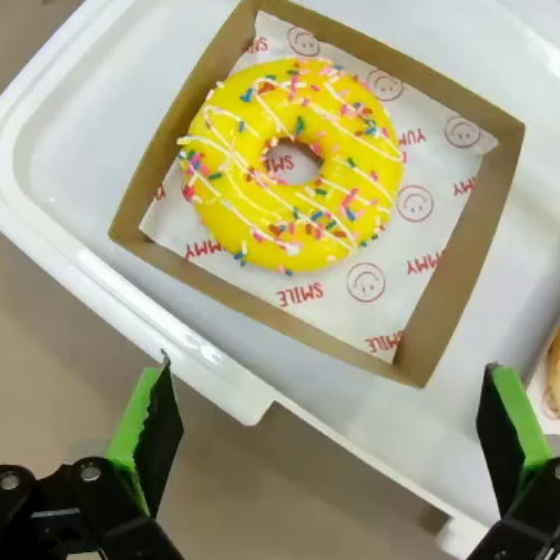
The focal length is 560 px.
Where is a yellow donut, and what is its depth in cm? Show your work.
Position in the image: (283, 227)
Endpoints: (230, 77), (354, 249)
Apparent size = sqrt((354 - 230)^2 + (249 - 77)^2) = 212 px
Physical size: about 8.8 cm
Depth = focal length * physical size / apparent size = 560 * 8.8 / 212 = 23.2 cm
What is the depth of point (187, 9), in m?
0.253
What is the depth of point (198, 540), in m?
0.228
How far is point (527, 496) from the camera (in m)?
0.084
